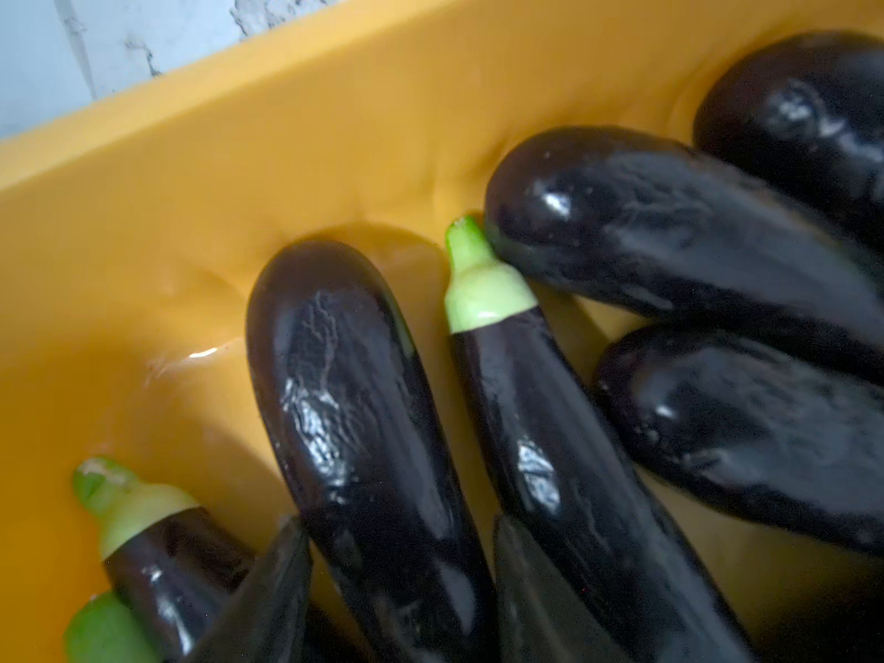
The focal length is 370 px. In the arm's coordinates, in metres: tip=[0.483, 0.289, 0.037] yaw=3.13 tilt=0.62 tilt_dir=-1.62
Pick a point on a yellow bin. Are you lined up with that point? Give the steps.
Yellow bin: pixel (89, 258)
Where the gripper would land if it went straight down: (395, 540)
Error right in the image ~ -0.066 m
Error up in the image ~ 0.060 m
Image right, in the arm's axes = (cos(yaw), sin(yaw)) = (cos(3.13), sin(3.13)) = (-1.000, 0.012)
Image up, in the arm's axes = (-sin(yaw), cos(yaw)) = (-0.012, -1.000)
Move = error right * image right + error up * image up = -0.066 * (-1.000, 0.012) + 0.060 * (-0.012, -1.000) = (0.065, -0.061) m
New position = tip + move = (0.483, 0.289) + (0.065, -0.061) = (0.548, 0.228) m
Distance to move = sqrt(0.065**2 + (-0.061)**2) = 0.089 m
Lined up (within 0.02 m)? 0.089 >= 0.02, so no
